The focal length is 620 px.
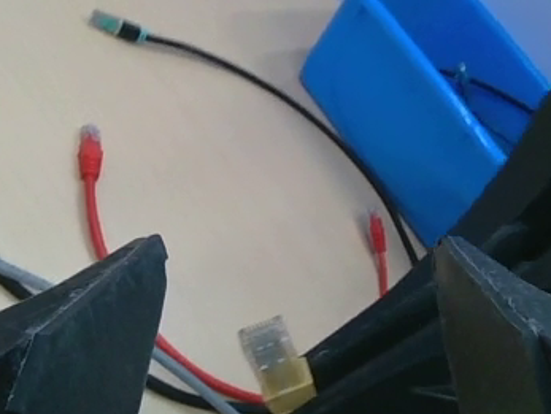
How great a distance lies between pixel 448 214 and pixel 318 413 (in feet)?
1.376

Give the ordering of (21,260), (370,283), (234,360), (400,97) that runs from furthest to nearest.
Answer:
(400,97) → (370,283) → (234,360) → (21,260)

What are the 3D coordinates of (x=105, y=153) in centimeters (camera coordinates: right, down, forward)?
(-11.2, -3.6, 41.9)

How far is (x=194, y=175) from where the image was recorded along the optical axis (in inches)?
18.08

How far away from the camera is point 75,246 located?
1.204 ft

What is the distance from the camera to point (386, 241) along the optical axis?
1.832 ft

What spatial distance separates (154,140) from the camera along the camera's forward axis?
1.491ft

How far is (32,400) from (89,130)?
34.8 cm

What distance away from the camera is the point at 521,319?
0.089 m

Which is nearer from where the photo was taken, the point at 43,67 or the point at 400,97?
the point at 43,67

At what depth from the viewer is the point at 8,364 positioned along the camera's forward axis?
0.079 meters

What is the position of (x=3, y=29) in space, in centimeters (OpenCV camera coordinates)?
(-18.2, -12.0, 42.7)

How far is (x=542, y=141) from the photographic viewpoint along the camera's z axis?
165mm

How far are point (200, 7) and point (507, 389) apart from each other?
56.1cm

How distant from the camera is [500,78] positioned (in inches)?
29.10

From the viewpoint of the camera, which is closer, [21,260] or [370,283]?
[21,260]

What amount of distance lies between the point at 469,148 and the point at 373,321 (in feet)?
1.232

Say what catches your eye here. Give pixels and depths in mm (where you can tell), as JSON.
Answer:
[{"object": "plug", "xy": [269, 359], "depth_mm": 166}, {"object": "red cable", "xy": [89, 173]}]
